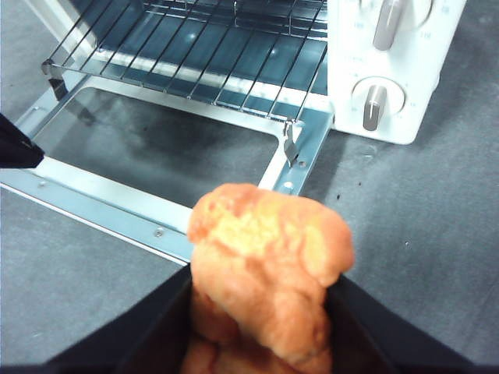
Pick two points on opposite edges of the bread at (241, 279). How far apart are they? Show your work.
Physical size ≈ 4.1 cm
Edges: (192, 277), (333, 283)
Apparent size = √((333 - 192)² + (283 - 277)²) = 141 px
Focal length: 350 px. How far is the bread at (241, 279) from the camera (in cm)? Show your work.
Distance from the camera = focal length · physical size / apparent size = 350 · 4.1 / 141 = 10.2 cm
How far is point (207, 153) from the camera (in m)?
0.352
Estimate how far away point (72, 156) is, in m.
0.382
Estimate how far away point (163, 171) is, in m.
0.352
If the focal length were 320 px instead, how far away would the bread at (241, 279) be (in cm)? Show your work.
Distance from the camera = focal length · physical size / apparent size = 320 · 4.1 / 141 = 9.3 cm
